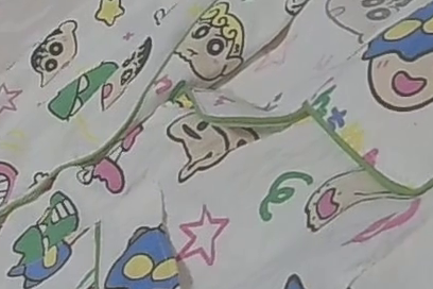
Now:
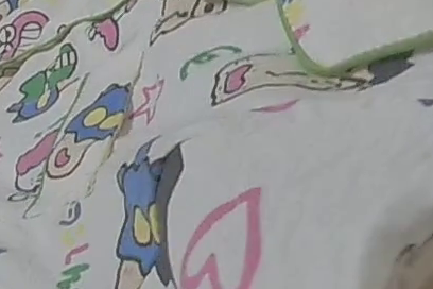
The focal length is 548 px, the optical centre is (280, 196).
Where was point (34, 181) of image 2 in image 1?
out of view
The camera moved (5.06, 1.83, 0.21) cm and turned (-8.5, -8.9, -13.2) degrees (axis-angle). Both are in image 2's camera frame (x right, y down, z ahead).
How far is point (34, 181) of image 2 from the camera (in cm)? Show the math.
Match in image 1: out of view, so can't triangulate
Depth ~ 20.5 cm
